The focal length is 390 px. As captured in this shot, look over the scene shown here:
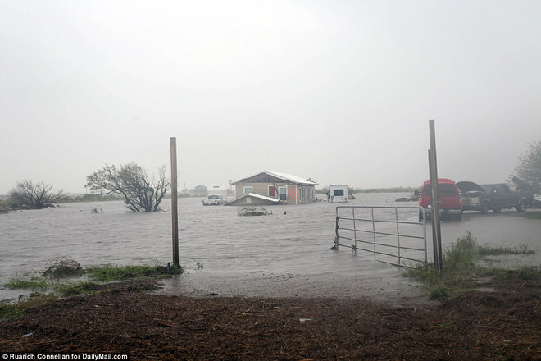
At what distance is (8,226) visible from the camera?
31297mm

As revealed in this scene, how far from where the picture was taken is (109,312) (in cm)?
558

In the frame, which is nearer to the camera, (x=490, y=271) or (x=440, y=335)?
(x=440, y=335)

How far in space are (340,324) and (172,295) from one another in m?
3.44

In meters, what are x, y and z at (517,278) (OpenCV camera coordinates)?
(4.55, 1.80, 7.16)

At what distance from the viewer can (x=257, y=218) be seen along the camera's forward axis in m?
34.4

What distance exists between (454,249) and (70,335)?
906 cm

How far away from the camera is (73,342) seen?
421cm

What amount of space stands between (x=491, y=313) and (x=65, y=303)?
6.34 meters

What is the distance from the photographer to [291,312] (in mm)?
5480

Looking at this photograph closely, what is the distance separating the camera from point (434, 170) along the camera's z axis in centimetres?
784

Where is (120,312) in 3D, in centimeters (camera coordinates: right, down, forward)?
(-216, 189, 558)

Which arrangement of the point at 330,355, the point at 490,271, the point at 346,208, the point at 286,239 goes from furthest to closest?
1. the point at 346,208
2. the point at 286,239
3. the point at 490,271
4. the point at 330,355

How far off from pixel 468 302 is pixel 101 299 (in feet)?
19.0

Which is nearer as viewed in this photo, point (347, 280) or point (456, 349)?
point (456, 349)

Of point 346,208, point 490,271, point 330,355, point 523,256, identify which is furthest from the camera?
point 346,208

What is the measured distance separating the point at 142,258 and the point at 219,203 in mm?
56986

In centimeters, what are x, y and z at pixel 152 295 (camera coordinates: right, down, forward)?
(-210, 206, 695)

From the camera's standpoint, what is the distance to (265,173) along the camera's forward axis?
59.1 meters

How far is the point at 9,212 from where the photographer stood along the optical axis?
53188 mm

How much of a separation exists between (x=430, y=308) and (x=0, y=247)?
65.7 ft

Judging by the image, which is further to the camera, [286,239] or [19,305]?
[286,239]

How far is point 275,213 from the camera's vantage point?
4012 cm
